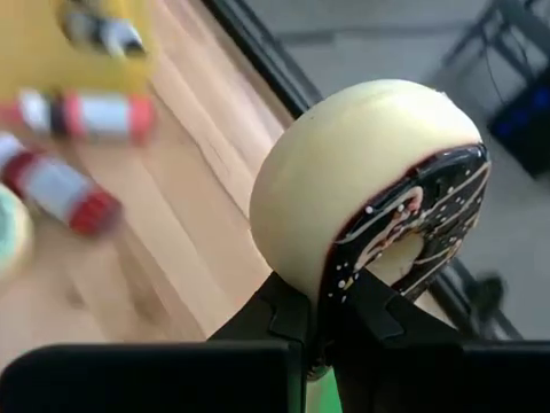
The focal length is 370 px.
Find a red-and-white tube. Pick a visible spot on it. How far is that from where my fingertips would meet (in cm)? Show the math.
Where the fingertips would meet: at (322, 266), depth ≈ 10.9 cm
Red-and-white tube: at (34, 173), depth ≈ 25.5 cm
Ahead = object depth − fingertip depth = 25.5 − 10.9 = 14.6 cm
Right of the fingertips ≈ -18.4 cm
Down from the fingertips ≈ -3.9 cm
Straight-line distance = √(ahead² + right² + down²) = √(14.6² + (-18.4)² + (-3.9)²) = 23.8 cm
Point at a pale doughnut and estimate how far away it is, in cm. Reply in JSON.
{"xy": [369, 188], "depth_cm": 7.4}
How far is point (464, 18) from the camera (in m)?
3.366
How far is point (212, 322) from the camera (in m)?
0.281
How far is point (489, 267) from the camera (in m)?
1.735
